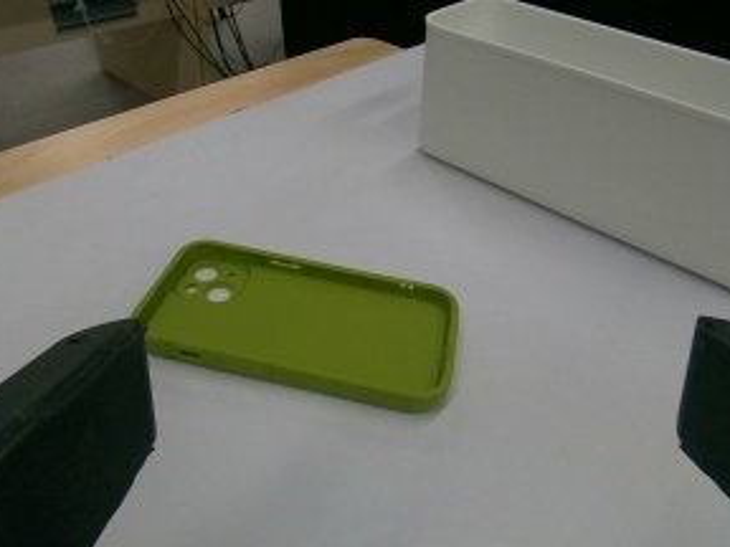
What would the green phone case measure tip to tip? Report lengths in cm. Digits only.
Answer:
15.3
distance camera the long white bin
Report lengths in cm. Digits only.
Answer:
28.6
